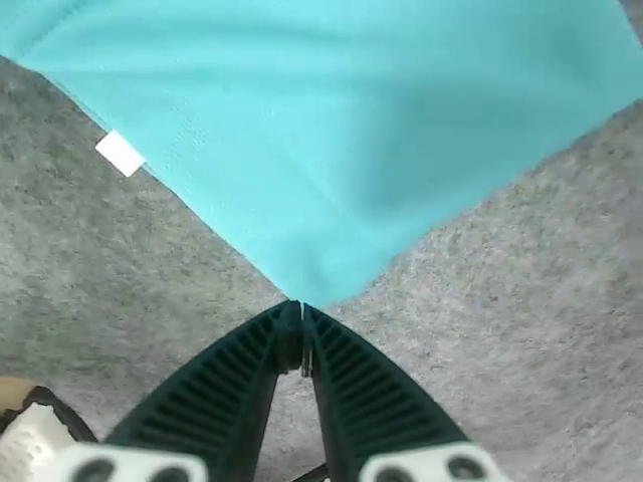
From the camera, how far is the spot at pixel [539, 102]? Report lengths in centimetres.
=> 16.7 cm, roughly.
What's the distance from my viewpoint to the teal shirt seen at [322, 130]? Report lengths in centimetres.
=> The camera is 17.2 cm from the teal shirt seen at [322, 130].
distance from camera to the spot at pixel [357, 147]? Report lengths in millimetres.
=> About 175 mm.
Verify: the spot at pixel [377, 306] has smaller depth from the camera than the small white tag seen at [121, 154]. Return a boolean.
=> False
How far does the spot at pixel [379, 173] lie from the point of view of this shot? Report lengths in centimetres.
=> The camera is 18.0 cm from the spot at pixel [379, 173].
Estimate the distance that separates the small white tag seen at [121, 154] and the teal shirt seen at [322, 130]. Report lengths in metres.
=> Roughly 0.078 m.
